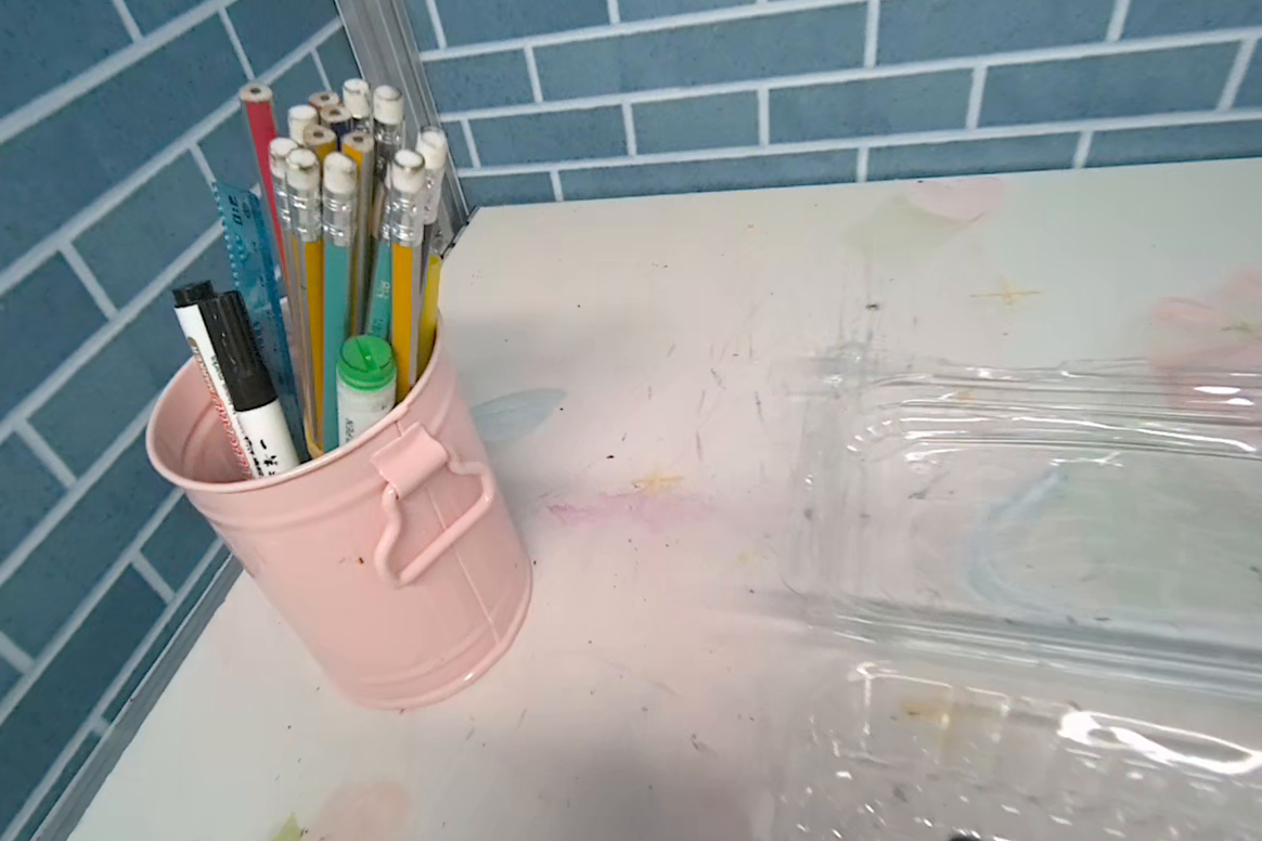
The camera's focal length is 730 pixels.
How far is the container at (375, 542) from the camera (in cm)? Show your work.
Physical span ≈ 8.2 cm
Edge pixels: (256, 583), (467, 409)
Span in pixels = √((467 − 256)² + (583 − 409)²) = 273 px
Depth = focal length × physical span / span in pixels = 730 × 8.2 / 273 = 21.9 cm
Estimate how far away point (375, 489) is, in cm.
21.0
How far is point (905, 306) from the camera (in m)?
0.367
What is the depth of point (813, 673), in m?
0.247
